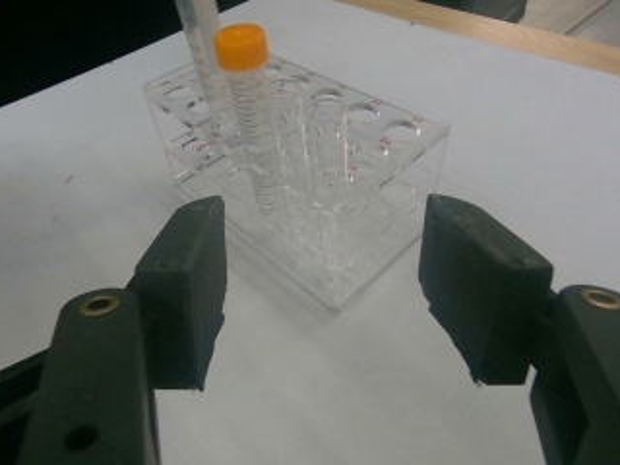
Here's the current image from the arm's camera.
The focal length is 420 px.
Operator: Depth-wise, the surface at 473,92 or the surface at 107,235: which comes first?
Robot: surface at 107,235
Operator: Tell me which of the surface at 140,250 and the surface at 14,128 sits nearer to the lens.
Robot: surface at 140,250
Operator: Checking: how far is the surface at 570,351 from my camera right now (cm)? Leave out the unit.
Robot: 6.6
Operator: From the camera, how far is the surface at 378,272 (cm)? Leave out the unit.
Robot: 23.1
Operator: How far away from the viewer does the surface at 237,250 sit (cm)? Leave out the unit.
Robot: 25.0
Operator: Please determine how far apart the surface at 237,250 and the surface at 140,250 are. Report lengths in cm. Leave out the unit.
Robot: 6.1
